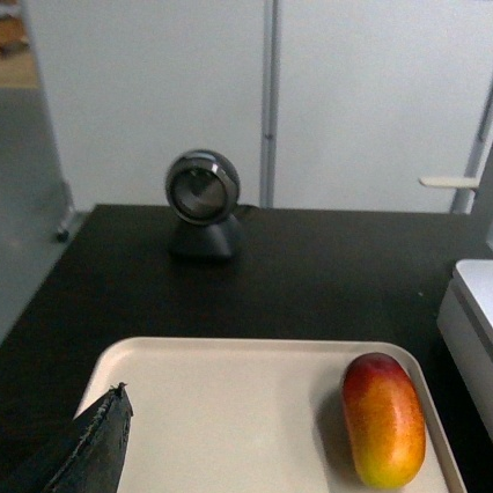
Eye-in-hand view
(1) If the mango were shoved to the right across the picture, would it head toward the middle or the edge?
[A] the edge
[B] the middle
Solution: A
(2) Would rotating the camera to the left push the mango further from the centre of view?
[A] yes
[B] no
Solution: A
